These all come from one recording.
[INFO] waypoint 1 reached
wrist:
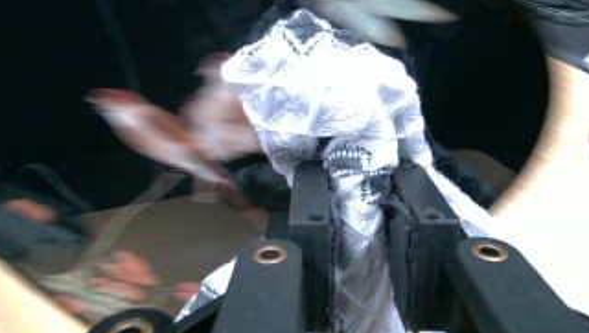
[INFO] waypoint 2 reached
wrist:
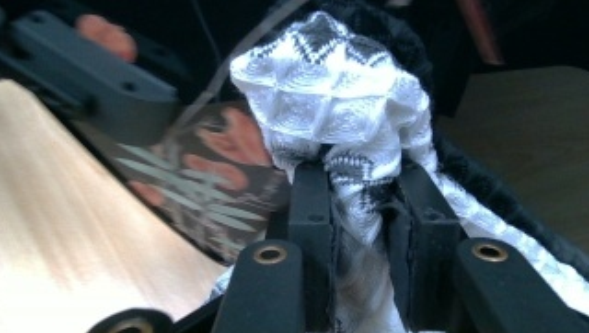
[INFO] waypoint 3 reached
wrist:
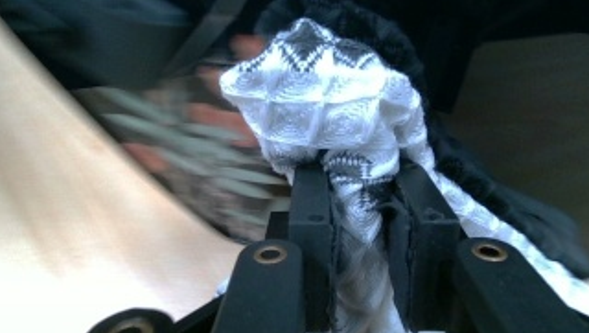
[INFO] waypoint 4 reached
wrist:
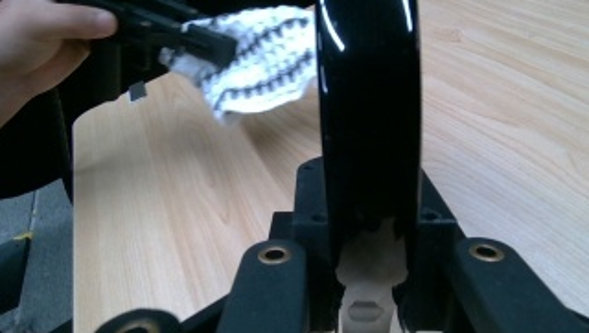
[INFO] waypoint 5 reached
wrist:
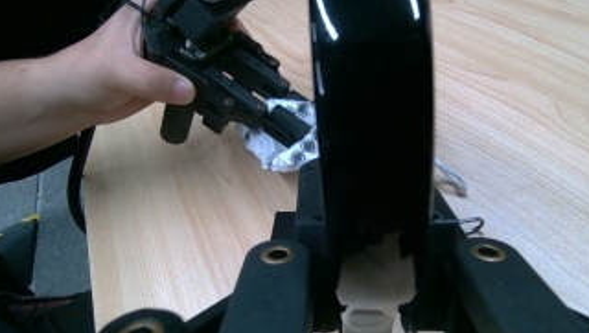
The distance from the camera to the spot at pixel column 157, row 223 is 0.327 m.
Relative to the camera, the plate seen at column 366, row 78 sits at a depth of 0.054 m.
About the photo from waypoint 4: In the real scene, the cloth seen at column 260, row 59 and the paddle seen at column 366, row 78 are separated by 0.260 m, point to point.
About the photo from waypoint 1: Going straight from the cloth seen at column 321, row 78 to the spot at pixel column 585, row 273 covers 0.274 m.
